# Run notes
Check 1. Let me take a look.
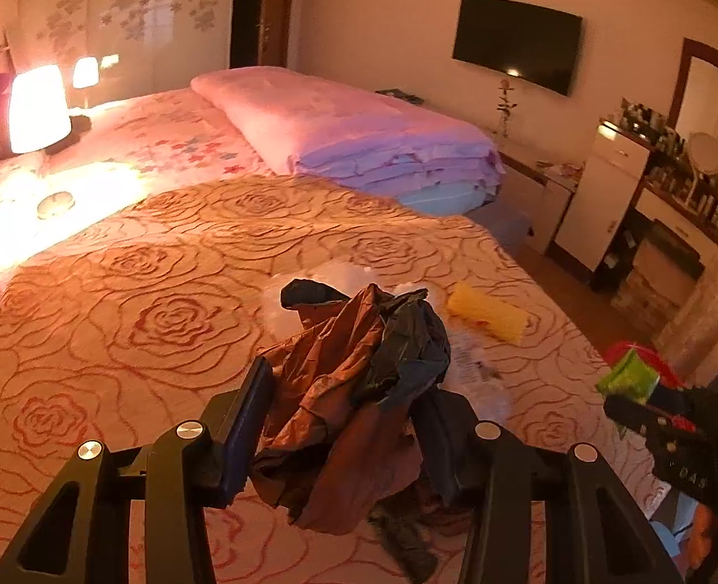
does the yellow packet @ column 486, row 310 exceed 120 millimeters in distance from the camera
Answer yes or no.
yes
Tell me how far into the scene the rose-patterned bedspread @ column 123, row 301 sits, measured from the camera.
254 millimeters
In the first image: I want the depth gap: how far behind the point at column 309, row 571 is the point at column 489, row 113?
1888 millimeters
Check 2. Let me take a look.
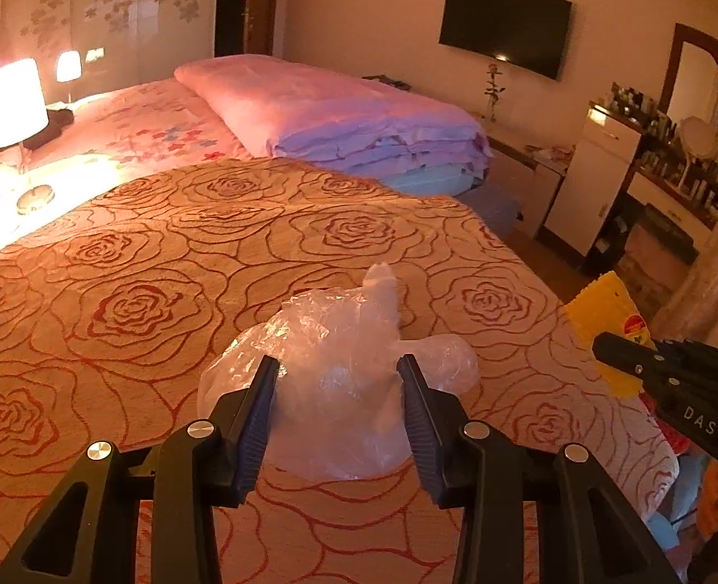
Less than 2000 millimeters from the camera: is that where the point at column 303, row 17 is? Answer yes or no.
no
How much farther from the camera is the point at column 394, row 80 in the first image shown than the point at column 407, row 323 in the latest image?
2333 millimeters
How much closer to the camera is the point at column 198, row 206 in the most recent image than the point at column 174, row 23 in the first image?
1853 millimeters
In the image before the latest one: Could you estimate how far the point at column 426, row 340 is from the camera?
92 millimeters
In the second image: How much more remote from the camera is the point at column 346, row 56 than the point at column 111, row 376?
2590 millimeters
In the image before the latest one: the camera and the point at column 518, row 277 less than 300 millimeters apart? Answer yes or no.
no
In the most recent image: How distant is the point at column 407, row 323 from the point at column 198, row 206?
282 millimeters
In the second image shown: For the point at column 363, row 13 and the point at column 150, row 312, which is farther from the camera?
the point at column 363, row 13
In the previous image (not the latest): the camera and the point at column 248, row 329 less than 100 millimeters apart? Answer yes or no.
no
